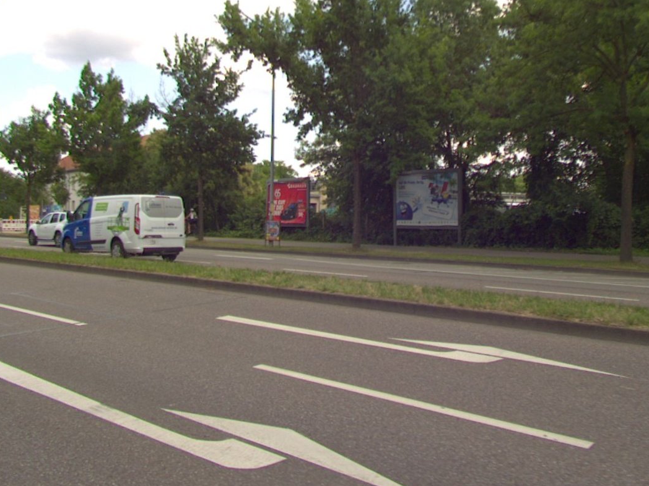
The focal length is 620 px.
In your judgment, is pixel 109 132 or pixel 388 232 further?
pixel 109 132

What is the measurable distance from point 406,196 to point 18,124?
3046 centimetres

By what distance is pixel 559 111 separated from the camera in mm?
19760

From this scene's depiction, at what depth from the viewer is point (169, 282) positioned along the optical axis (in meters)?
11.7

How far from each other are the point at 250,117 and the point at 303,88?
8.03 metres

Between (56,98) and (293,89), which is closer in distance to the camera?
(293,89)

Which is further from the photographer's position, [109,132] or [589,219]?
[109,132]

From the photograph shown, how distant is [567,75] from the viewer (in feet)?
69.3

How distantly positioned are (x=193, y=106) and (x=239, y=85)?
9.37ft

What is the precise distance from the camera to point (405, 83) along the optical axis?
19.1m

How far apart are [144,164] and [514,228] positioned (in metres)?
24.4

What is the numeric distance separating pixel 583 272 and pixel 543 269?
1380 mm

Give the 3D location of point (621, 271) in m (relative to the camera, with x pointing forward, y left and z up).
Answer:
(16.83, -8.03, -0.74)

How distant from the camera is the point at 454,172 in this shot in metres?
29.0

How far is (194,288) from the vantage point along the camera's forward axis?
35.6ft

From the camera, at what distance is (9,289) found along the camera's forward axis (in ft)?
37.0

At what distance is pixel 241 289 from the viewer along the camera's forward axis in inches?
408

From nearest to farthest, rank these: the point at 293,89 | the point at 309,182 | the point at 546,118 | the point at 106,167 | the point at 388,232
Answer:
the point at 546,118, the point at 293,89, the point at 388,232, the point at 309,182, the point at 106,167

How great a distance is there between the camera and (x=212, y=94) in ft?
95.1

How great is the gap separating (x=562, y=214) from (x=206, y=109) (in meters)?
17.5

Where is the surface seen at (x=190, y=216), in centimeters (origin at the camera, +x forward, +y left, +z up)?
(1753, 380, 75)

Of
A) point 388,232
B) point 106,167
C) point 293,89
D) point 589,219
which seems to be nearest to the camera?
point 293,89

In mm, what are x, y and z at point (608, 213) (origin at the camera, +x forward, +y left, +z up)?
(24080, -11077, 1139)
